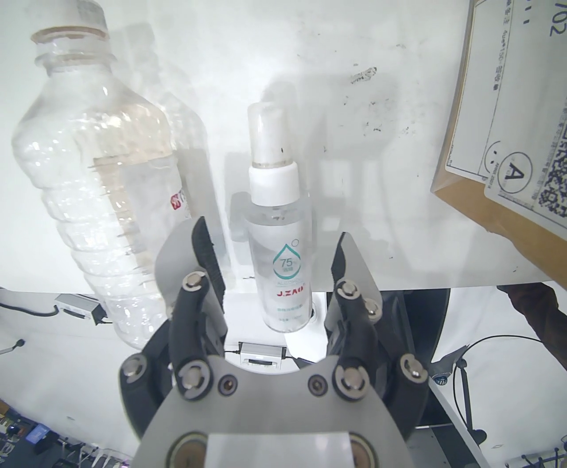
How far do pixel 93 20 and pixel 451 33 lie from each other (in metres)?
0.156

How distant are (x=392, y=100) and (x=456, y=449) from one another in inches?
26.72

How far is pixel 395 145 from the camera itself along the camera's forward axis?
117 mm

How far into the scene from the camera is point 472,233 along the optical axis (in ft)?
0.462

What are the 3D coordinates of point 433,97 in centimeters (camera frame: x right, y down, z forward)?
(8.1, -7.1, 10.3)

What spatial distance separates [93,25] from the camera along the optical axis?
0.240 ft

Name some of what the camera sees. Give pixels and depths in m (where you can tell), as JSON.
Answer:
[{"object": "clear water bottle", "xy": [102, 185]}, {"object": "spray bottle", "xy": [277, 248], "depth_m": 0.111}]

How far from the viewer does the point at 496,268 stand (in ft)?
0.501

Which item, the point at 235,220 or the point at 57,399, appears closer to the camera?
the point at 235,220

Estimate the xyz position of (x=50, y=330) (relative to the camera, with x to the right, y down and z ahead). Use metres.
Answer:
(-1.477, 0.619, 1.264)

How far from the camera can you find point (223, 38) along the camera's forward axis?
0.098 meters

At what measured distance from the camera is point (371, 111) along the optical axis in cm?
10.9

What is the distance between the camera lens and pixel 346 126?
11.4 centimetres

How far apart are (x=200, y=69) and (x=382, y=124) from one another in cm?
10.0

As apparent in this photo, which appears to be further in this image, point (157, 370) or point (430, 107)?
point (430, 107)

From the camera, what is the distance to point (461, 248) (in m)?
0.147

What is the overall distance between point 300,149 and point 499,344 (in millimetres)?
1719

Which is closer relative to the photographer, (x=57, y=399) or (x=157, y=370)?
(x=157, y=370)
